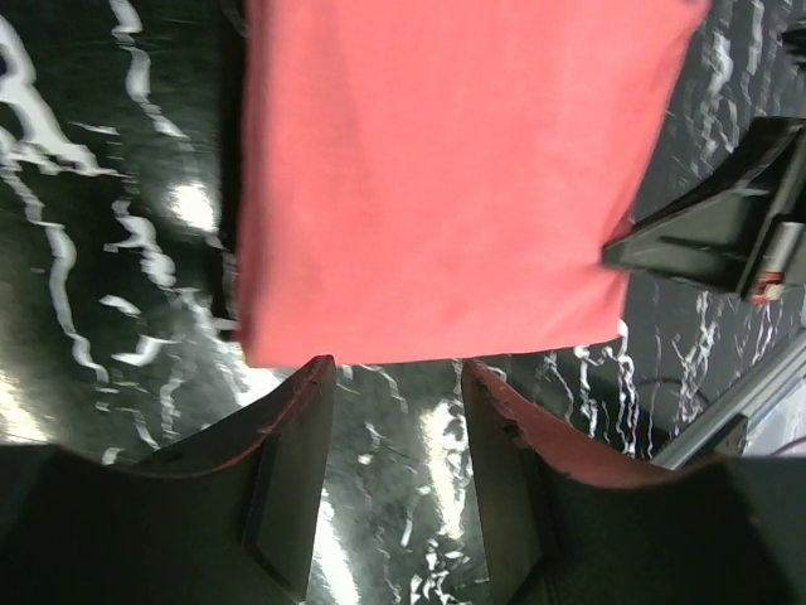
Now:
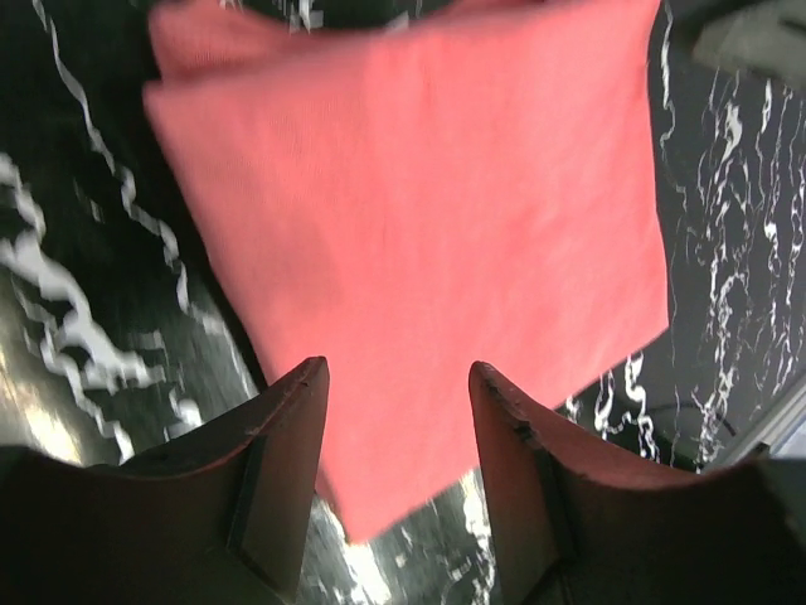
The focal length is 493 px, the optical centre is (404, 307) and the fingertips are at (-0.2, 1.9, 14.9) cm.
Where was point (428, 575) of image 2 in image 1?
[397, 484]
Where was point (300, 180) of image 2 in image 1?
out of view
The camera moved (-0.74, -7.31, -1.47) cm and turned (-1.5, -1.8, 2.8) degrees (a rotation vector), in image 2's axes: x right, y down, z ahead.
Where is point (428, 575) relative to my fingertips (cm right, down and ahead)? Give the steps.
In image 1: (397, 484)
Lens distortion: small
With the camera's turn undone = (397, 484) rotated by (1.5, 1.8, -2.8) degrees = (421, 469)
Parallax in y = 469 - 575 = -106 px
Pixels from centre = 469 - 307 = 162 px
Depth = (focal length × move down - pixels from centre × move ahead) / parallax = (493 × (-7.31) - 162 × (-1.47)) / (-106) = (-3603.83 - (-238.14)) / (-106) = -3365.69 / (-106) = 31.8 cm
Right of the camera ≈ 1.6 cm
Down from the camera ≈ 17.5 cm
Offset = (right, down, depth) - fingertips = (1.6, 17.5, 31.8) - (-0.2, 1.9, 14.9) = (1.8, 15.6, 16.9) cm
Would the fingertips close on that exact spot? no
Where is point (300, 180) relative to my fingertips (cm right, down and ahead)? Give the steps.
In image 1: out of view, so can't triangulate
Depth by eye ≈ 16.9 cm
Right of the camera = (x - centre x) × depth / focal length = (300 - 404) × 16.9 / 493 = -3.6 cm
Down from the camera = (y - centre y) × depth / focal length = (180 - 307) × 16.9 / 493 = -4.4 cm
Offset = (right, down, depth) - fingertips = (-3.6, -4.4, 16.9) - (-0.2, 1.9, 14.9) = (-3.4, -6.3, 2.0) cm
Would the fingertips close on that exact spot? no
